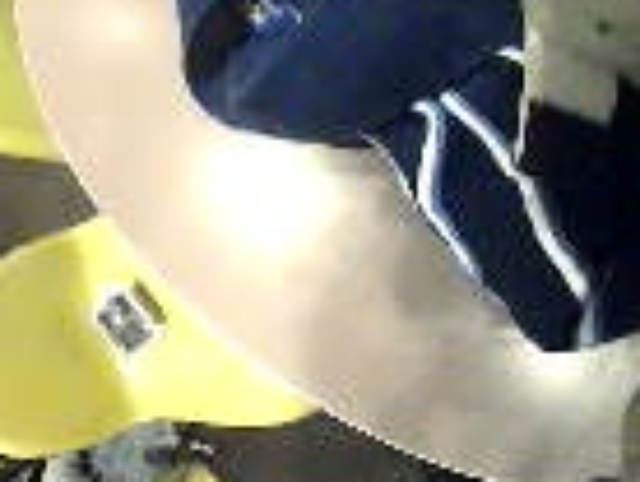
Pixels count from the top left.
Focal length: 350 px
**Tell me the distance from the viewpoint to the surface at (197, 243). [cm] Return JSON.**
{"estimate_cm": 23.2}

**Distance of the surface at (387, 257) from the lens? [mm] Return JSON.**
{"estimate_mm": 207}

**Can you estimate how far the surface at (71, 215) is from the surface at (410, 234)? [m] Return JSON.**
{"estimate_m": 1.534}

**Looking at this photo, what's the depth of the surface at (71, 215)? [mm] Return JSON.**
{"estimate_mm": 1259}

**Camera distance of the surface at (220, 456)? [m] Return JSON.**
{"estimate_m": 1.220}

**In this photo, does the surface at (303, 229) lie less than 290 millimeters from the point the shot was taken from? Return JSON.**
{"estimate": true}

